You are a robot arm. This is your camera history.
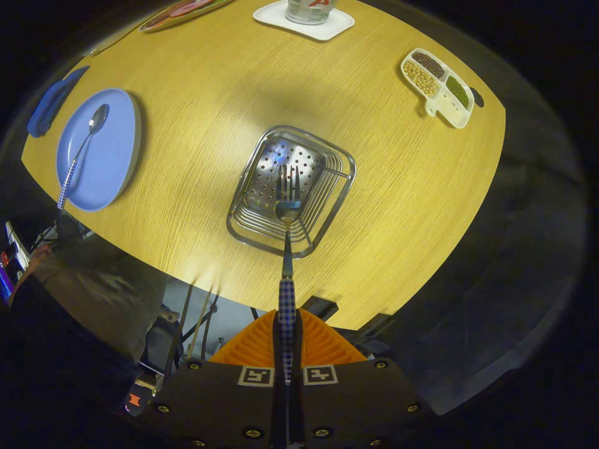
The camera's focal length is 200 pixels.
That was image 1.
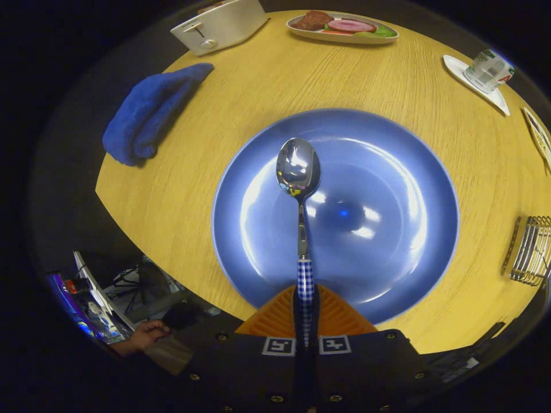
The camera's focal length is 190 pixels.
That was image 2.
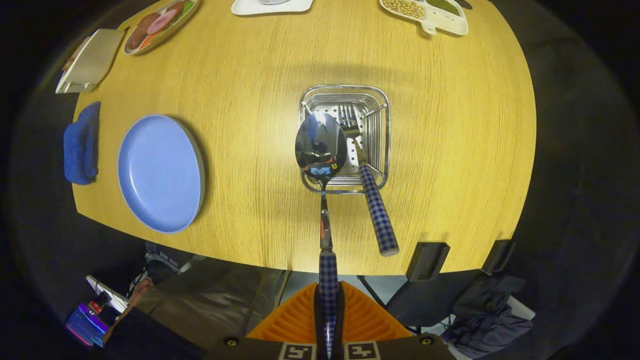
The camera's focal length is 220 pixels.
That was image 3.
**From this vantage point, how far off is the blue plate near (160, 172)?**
0.293 m

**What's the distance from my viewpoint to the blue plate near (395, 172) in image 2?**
0.138 m

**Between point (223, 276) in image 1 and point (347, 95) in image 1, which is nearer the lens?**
point (347, 95) in image 1

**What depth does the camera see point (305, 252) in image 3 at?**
0.312 m

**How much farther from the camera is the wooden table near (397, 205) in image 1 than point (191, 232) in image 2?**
0.065 m

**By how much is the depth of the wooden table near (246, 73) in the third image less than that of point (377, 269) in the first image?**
0.050 m

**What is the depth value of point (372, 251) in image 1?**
0.296 m

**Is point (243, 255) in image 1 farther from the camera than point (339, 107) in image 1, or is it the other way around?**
point (243, 255) in image 1

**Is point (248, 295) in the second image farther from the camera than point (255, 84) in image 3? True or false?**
false

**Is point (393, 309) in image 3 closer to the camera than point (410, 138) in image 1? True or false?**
false

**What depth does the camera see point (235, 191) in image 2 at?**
0.158 m

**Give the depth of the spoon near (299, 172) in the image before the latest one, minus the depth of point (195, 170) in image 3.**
-0.137 m

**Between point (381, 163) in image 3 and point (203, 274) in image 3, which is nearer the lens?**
point (381, 163) in image 3

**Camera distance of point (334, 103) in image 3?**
0.264 m

